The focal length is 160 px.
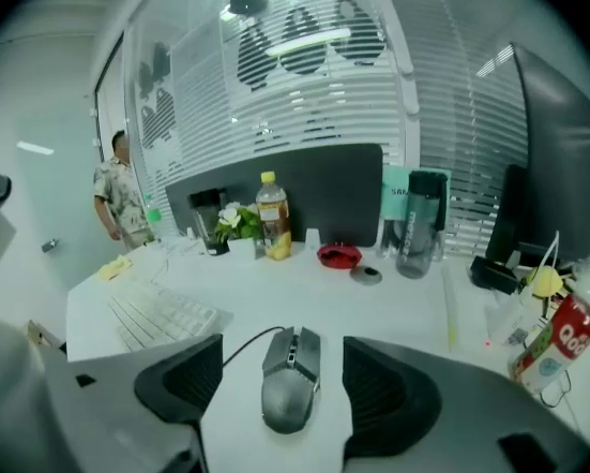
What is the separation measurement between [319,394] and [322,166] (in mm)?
400

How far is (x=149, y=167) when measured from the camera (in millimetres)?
683

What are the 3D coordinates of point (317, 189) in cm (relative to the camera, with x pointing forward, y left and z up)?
(38.2, -5.4, 11.3)

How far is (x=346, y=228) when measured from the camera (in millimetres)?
395

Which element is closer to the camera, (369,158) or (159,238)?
(369,158)

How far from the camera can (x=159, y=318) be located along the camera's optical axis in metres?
0.193

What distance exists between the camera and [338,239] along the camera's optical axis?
41.2cm

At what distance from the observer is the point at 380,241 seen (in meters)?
0.373

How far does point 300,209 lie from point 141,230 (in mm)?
1388

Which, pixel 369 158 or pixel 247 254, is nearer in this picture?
pixel 369 158

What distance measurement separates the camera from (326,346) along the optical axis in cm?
18.3

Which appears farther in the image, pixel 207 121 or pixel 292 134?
pixel 207 121

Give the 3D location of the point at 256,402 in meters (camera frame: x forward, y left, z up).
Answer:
(0.119, 0.039, -0.178)

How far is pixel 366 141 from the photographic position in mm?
349

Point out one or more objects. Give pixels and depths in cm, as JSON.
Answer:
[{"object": "white keyboard", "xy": [161, 316], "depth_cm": 19.4}, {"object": "grey wired mouse", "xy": [289, 384], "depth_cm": 11.2}]

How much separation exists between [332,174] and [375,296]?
26.9cm

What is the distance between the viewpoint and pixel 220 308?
0.850 ft

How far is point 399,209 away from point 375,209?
5.5 cm
